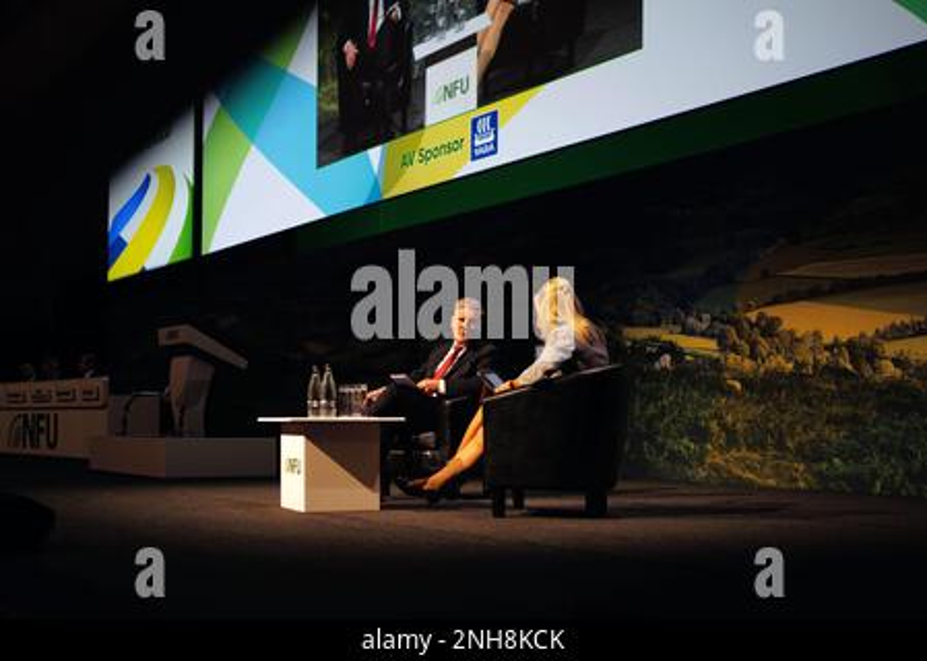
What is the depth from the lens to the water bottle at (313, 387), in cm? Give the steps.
Opposite edges: (315, 364), (313, 415)
Real span across the line of sight ~ 23.5 cm
Span in pixels = sqrt((315 - 313)**2 + (415 - 364)**2) = 51 px
Focal length ~ 1240 px
Distance = focal length * real span / span in pixels = 1240 * 23.5 / 51 = 571.4 cm
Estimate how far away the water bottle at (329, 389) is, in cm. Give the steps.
Opposite edges: (329, 364), (328, 414)
Real span across the line of sight ~ 23.2 cm
Span in pixels = sqrt((329 - 328)**2 + (414 - 364)**2) = 50 px
Distance = focal length * real span / span in pixels = 1240 * 23.2 / 50 = 575.4 cm
